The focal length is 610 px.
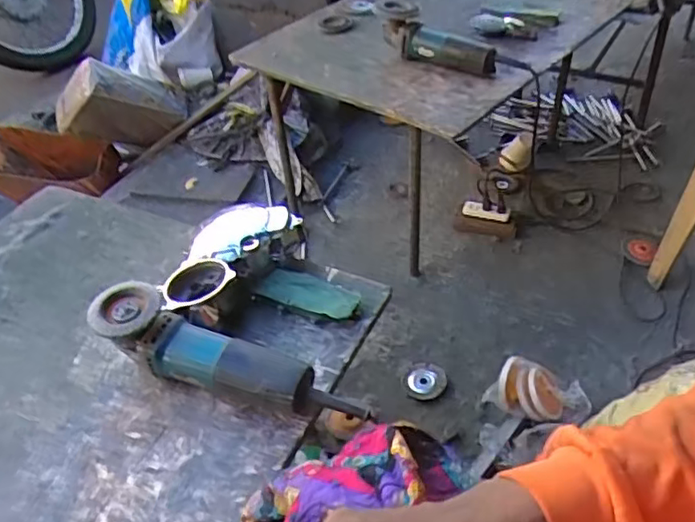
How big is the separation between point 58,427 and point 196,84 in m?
1.759

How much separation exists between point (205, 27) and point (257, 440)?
1.932 metres

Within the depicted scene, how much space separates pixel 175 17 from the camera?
237.9 cm

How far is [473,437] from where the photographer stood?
113.9 centimetres

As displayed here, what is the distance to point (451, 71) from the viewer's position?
1.397 m

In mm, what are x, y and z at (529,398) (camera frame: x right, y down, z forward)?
(334, 253, 1120)

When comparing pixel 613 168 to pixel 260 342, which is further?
pixel 613 168

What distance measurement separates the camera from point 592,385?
1.165m

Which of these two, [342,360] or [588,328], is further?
[588,328]

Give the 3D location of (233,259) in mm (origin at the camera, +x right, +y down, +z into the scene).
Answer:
(-155, -2, 828)

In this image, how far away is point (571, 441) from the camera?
1.212 feet

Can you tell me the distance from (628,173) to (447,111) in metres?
0.999

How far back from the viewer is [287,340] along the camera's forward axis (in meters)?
0.792

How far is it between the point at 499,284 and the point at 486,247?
6.38 inches

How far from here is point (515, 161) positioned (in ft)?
6.216

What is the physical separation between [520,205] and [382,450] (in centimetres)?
134.2

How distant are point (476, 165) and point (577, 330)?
69.2 centimetres

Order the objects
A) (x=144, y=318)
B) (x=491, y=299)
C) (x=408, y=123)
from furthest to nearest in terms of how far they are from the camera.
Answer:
(x=491, y=299) → (x=408, y=123) → (x=144, y=318)

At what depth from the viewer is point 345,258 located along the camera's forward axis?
1.571 m

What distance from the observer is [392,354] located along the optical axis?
129.1 cm

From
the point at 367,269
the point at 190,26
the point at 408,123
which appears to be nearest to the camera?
the point at 408,123

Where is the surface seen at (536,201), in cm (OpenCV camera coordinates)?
(53.5, -16.9, 172.2)

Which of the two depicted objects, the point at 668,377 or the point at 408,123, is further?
the point at 408,123
